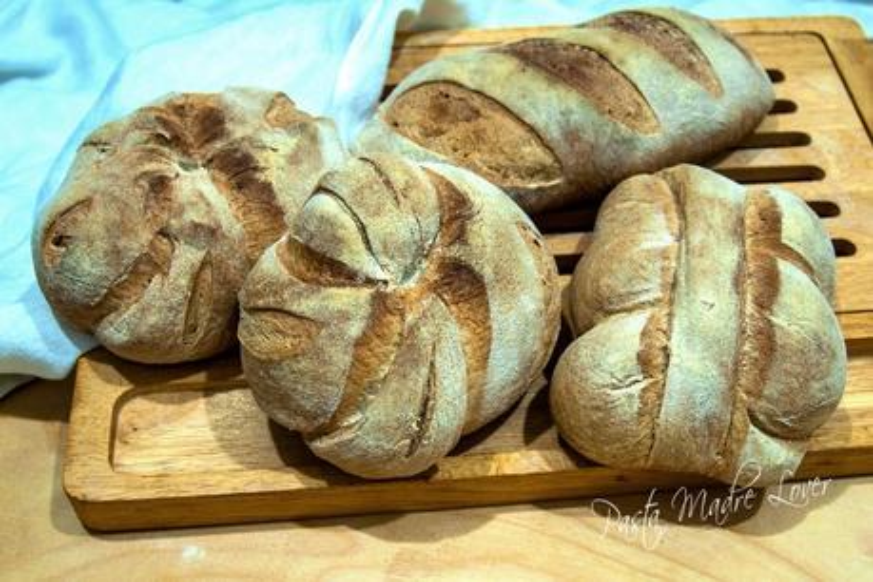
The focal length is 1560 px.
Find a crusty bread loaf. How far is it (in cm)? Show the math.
Position in the image: (577, 105)
Opposite edges: (360, 135), (767, 78)
Size in the image = √((767 − 360)² + (135 − 78)²) = 411 px
Actual size ≈ 18.5 cm
Depth = focal length × actual size / size in the image = 1560 × 18.5 / 411 = 70.2 cm
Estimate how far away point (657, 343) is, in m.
0.60
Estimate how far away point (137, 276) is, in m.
0.63
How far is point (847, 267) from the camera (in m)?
0.70
